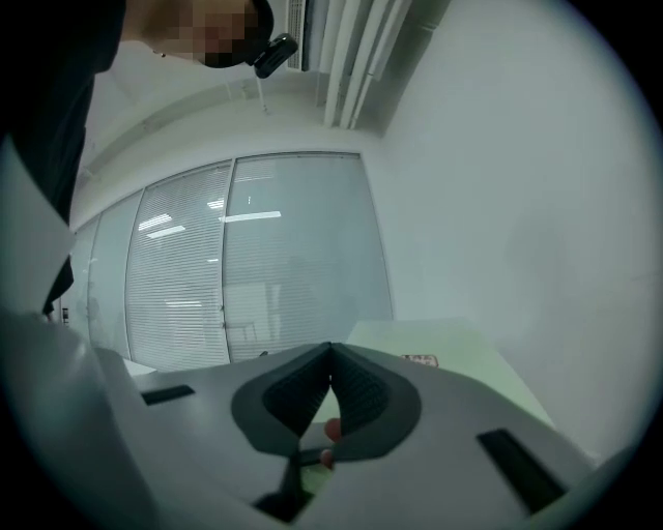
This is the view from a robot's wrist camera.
<question>camera distance: the spot at <325, 314> less than the spot at <378, 222>? (yes/no)</question>
<answer>Yes</answer>
<question>Please estimate how far the spot at <439, 198> lies from the spot at <308, 193>. [centimetres]</question>
<answer>84.2 cm</answer>
<question>closer one? the spot at <353, 193> / the spot at <265, 258></question>
<answer>The spot at <265, 258></answer>
<question>which is deeper the spot at <400, 214> or the spot at <439, 198></question>
<answer>The spot at <400, 214></answer>
<question>Please verify whether the lens is less than 63 cm from the spot at <308, 193>. (yes/no)</question>
<answer>No</answer>
